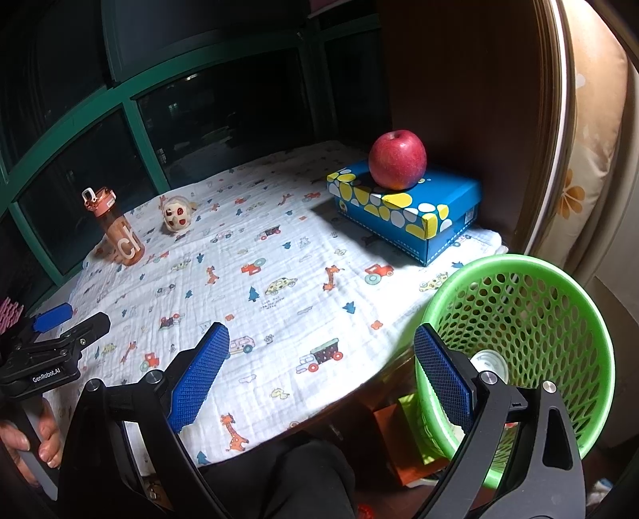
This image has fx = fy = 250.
i need the depth for pixel x=363, y=300
Tell me briefly. Answer: Pixel x=363, y=300 has a depth from the camera of 31.1 centimetres.
Please give distance of the round green perforated plastic basket located at x=519, y=359 from pixel x=401, y=304. Answer in a sentence. Answer: The 3D distance between the round green perforated plastic basket located at x=519, y=359 and pixel x=401, y=304 comes to 25.6 centimetres.
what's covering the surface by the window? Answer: it's covered with a white cloth printed with little cars, giraffes and trees.
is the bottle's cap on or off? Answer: it's on
camera to the round green perforated plastic basket located at x=519, y=359 distance pls
Answer in a sentence. Answer: Along the camera's viewing axis, the round green perforated plastic basket located at x=519, y=359 is 28.5 centimetres out.
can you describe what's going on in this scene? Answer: a hand-held gripper with blue textured pads is pointed at a cloth-covered surface beside dark, green-framed windows. a brownish bottle, a small round figurine and a blue and yellow box with a red apple on top are sitting on the cloth. a green perforated basket is off to the right, next to a curtain.
